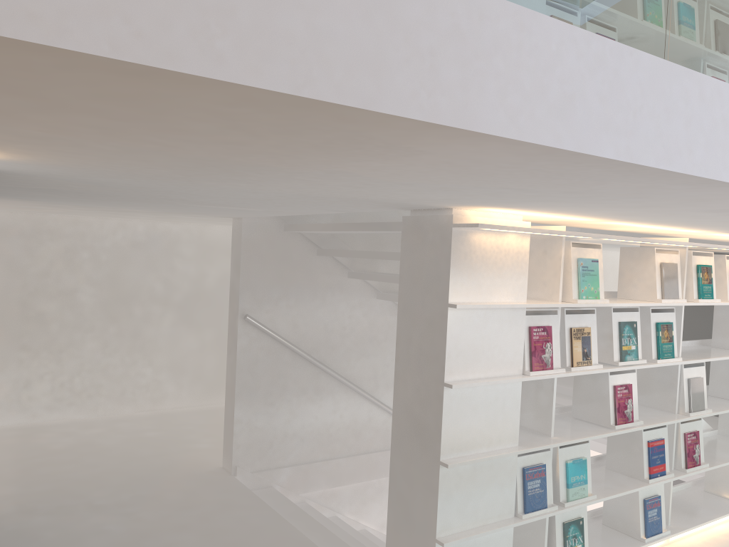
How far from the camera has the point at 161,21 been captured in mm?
732

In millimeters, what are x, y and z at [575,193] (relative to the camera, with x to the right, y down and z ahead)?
(618, -234, 1848)

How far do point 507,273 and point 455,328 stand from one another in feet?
1.21

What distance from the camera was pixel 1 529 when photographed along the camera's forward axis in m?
3.48

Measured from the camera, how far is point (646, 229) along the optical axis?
3.51 m

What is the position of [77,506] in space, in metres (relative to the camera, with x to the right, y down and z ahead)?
(-1.74, 1.41, 3.83)

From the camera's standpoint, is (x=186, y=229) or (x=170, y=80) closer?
(x=170, y=80)

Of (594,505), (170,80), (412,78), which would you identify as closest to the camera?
(170,80)

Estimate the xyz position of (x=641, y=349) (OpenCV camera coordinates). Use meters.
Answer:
(1.53, 0.42, 3.49)

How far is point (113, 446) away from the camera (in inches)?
196

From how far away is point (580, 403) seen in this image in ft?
11.2

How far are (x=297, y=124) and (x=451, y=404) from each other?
1864 millimetres

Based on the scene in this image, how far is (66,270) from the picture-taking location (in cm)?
559

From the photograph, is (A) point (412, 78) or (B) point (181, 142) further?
(B) point (181, 142)

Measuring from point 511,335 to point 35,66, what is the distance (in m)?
2.38

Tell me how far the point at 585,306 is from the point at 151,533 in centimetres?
264

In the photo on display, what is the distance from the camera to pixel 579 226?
3.48 metres

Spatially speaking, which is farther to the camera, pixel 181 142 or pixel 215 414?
pixel 215 414

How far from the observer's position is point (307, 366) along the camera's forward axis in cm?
478

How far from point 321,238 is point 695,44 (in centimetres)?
339

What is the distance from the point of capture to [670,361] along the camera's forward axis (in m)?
3.49

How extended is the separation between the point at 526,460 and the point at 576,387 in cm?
68

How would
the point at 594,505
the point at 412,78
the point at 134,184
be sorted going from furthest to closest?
the point at 594,505
the point at 134,184
the point at 412,78
